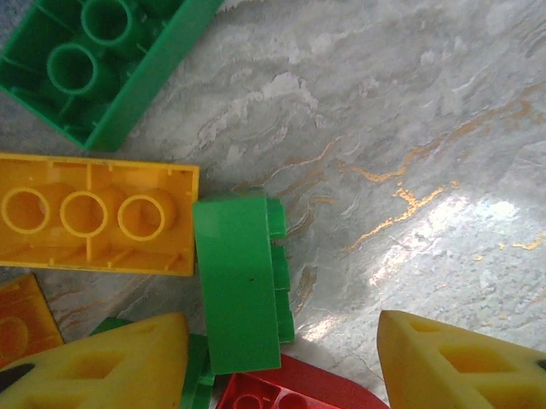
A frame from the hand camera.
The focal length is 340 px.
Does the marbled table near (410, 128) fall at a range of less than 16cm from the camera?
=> Yes.
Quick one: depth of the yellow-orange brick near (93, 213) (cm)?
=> Around 10.3cm.
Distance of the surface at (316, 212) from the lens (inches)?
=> Around 4.7in.
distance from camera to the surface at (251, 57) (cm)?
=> Around 11.1cm.
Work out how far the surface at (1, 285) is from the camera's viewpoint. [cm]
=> Around 10.9cm.
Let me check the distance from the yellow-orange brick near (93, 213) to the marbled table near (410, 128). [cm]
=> Around 10.8cm.
